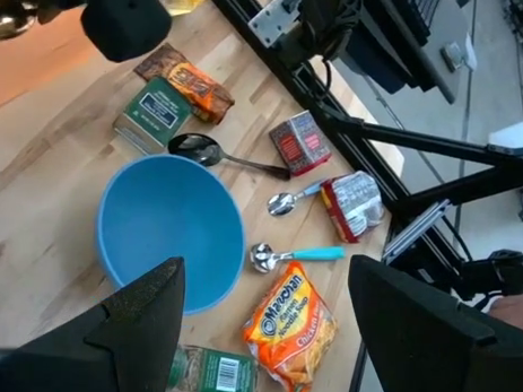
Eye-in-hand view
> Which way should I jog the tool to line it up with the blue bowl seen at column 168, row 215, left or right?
left
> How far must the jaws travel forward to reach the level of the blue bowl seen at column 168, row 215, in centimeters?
27.4 cm
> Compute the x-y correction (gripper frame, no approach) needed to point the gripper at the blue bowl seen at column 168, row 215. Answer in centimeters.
8.4 cm left and 8.9 cm down
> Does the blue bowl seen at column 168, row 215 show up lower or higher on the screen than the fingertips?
higher
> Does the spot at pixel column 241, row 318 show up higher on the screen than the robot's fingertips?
no
